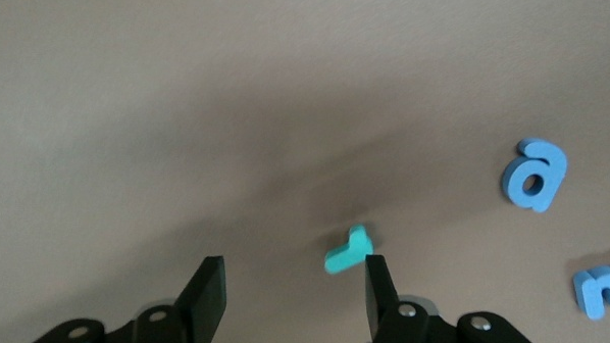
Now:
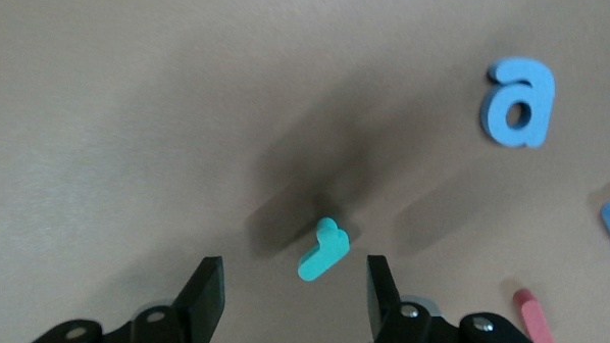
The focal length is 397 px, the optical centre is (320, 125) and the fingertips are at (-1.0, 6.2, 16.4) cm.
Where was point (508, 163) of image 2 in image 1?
[514, 219]
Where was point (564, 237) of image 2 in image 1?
[540, 289]
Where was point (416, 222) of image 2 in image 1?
[430, 245]
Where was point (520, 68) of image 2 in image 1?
[544, 149]
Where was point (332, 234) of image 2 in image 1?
[361, 238]
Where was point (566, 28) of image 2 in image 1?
[585, 128]
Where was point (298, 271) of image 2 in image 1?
[324, 263]
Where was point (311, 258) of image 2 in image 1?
[338, 254]
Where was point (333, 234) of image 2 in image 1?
[362, 239]
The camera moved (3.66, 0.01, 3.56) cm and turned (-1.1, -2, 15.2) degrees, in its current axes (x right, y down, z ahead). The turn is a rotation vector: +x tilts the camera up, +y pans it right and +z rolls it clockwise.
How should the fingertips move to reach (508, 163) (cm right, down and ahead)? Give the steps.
Same point in image 1: (514, 219)
Lens distortion: small
Without the rotation = (514, 219) rotated by (1.1, 2, -15.2) degrees = (548, 156)
Disparity in x = 548 − 508 = 40 px
Pixels from centre = 548 − 320 = 228 px
Depth = (focal length × move right − pixels from centre × move ahead) ÷ disparity = (397 × 3.66 − 228 × 3.56) ÷ 40 = (1453.02 − 811.68) ÷ 40 = 641.34 ÷ 40 = 16.0 cm
Right of the camera = (x − centre x) × depth ÷ focal length = (508 − 320) × 16.0 ÷ 397 = 7.6 cm
Down from the camera = (y − centre y) × depth ÷ focal length = (163 − 125) × 16.0 ÷ 397 = 1.5 cm
From the fingertips = (right, down, depth) − fingertips = (7.6, 1.5, 16.0) − (-1.0, 6.2, 16.4) = (8.6, -4.7, -0.4) cm
If I closed now, would that point be between the fingertips? no
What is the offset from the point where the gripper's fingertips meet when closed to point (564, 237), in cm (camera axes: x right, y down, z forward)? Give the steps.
Same point in image 1: (540, 289)
Lens distortion: small
Without the rotation = (540, 289) rotated by (1.1, 2, -15.2) degrees = (592, 218)
Disparity in x = 592 − 564 = 28 px
Pixels from centre = 592 − 320 = 272 px
Depth = (focal length × move right − pixels from centre × move ahead) ÷ disparity = (397 × 3.66 − 272 × 3.56) ÷ 28 = (1453.02 − 968.32) ÷ 28 = 484.7 ÷ 28 = 17.3 cm
Right of the camera = (x − centre x) × depth ÷ focal length = (564 − 320) × 17.3 ÷ 397 = 10.6 cm
Down from the camera = (y − centre y) × depth ÷ focal length = (237 − 125) × 17.3 ÷ 397 = 4.9 cm
From the fingertips = (right, down, depth) − fingertips = (10.6, 4.9, 17.3) − (-1.0, 6.2, 16.4) = (11.6, -1.3, 0.9) cm
If I closed now, would that point be between the fingertips? no
